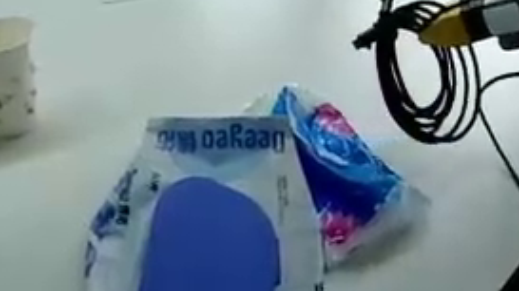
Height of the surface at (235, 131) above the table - 2.5 centimetres
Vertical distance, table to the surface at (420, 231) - 0.0 centimetres
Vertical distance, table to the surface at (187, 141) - 1.7 centimetres
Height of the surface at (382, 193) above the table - 3.2 centimetres
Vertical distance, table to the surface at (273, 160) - 1.8 centimetres
